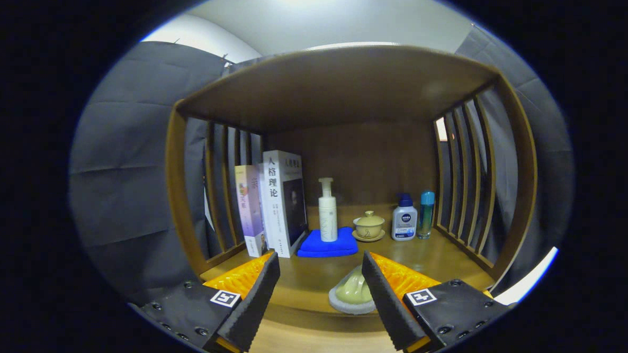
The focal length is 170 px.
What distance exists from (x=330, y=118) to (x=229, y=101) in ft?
0.864

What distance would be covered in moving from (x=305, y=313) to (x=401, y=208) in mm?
337

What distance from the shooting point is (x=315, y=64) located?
19.4cm

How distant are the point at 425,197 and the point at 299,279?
352mm

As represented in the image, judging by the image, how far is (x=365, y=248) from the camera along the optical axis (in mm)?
367

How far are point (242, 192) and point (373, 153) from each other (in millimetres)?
366

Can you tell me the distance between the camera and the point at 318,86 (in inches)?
10.33

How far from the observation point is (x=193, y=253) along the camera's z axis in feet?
0.798

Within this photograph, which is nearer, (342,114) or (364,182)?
(342,114)

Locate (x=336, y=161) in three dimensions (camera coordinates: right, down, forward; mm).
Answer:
(66, -50, 505)

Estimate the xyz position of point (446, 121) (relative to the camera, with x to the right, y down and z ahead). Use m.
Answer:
(0.326, -0.166, 0.318)

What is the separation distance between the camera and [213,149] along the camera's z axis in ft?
1.119

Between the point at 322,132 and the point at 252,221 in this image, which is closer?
the point at 252,221

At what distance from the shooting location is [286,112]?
0.380 meters

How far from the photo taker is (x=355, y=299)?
163 mm

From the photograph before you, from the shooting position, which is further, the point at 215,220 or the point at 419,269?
the point at 215,220

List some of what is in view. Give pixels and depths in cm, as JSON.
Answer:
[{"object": "bench", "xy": [308, 278], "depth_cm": 26.6}, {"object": "folded blue cloth", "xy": [327, 244], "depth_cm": 36.4}, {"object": "white pump bottle", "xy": [328, 214], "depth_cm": 40.2}, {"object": "blue cap", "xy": [405, 200], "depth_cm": 37.8}, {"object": "slim teal bottle", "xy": [426, 214], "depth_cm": 35.7}, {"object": "wooden cabinet", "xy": [346, 84], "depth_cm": 25.6}]

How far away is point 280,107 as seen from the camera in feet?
1.121
